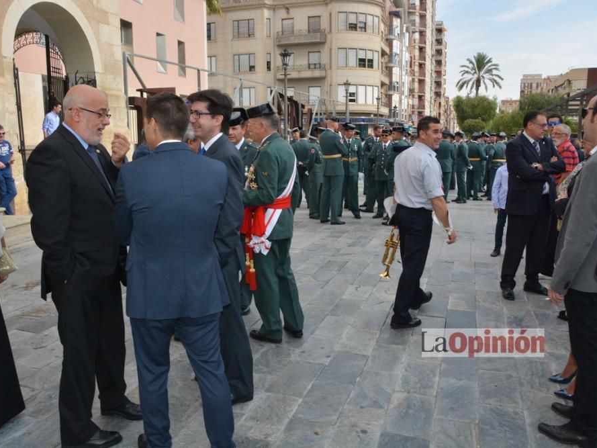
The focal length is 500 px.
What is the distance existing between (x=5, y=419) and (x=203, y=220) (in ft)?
6.20

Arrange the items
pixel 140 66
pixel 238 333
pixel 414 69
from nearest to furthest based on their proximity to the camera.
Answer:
1. pixel 238 333
2. pixel 140 66
3. pixel 414 69

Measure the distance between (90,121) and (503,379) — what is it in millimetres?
3246

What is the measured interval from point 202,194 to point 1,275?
5.27 ft

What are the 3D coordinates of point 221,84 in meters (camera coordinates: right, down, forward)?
(-6.72, -12.19, 43.40)

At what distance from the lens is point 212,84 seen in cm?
4483

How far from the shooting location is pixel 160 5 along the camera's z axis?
20776mm

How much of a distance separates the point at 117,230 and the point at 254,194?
1.48 metres

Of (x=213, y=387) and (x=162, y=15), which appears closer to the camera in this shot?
(x=213, y=387)

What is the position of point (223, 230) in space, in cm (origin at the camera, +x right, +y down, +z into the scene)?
(-40, 4, 266)

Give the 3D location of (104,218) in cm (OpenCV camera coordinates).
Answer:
(-105, -3, 268)

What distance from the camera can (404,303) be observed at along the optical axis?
4467mm

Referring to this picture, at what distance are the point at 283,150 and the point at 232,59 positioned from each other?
151ft

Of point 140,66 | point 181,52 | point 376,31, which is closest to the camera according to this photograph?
point 140,66

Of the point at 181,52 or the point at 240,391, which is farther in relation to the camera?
the point at 181,52

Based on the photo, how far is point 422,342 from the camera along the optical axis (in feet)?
14.1

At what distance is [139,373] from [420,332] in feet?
9.18

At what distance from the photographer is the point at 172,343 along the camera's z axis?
429cm

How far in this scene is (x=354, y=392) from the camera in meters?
3.40

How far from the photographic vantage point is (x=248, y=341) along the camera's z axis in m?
3.24

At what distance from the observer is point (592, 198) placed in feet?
8.41

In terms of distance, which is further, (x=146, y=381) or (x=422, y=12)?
(x=422, y=12)

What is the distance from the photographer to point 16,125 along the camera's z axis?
27.9 feet
